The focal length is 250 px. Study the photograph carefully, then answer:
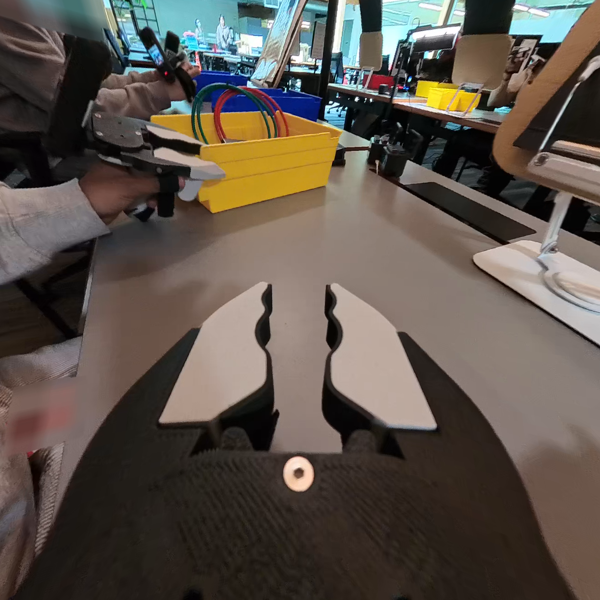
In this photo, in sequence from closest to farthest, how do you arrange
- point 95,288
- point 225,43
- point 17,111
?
point 95,288 → point 17,111 → point 225,43

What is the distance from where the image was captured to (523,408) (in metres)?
0.214

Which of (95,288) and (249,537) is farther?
(95,288)

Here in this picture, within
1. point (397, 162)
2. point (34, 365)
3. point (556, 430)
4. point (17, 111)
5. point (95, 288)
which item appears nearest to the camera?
point (556, 430)

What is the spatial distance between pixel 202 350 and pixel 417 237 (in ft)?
1.361

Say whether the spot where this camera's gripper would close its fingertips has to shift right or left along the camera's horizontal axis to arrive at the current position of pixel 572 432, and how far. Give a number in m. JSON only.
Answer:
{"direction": "right", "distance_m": 0.219}

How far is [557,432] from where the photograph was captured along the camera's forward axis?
0.661 feet

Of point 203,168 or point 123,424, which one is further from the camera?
point 203,168

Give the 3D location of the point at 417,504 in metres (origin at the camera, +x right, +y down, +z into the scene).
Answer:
(0.022, 0.038, 0.047)

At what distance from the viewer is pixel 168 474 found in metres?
0.050

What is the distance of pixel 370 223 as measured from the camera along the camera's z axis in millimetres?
439

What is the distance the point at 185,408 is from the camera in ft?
0.218

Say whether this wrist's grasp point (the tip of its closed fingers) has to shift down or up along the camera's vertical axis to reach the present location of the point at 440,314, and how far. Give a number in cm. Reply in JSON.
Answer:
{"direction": "down", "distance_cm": 2.4}

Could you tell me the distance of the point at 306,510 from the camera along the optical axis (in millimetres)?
45

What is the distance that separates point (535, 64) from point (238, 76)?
2.006 metres

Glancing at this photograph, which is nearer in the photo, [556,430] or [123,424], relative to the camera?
[123,424]

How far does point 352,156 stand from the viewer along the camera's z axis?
73.4cm

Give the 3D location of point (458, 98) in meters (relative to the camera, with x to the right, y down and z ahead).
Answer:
(1.082, -1.372, 1.718)

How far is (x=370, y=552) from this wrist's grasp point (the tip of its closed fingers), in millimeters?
116

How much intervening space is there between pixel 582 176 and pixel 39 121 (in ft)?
4.050

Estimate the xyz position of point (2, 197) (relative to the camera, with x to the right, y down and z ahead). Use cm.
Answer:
(-30.8, -10.6, 26.0)

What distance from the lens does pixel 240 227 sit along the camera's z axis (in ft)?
1.296

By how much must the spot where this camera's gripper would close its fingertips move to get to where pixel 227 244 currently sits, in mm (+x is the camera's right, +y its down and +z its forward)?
(-104, -73, 215)

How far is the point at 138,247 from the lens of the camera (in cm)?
33.9

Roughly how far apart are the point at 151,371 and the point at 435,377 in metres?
0.087

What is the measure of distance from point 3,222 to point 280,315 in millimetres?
299
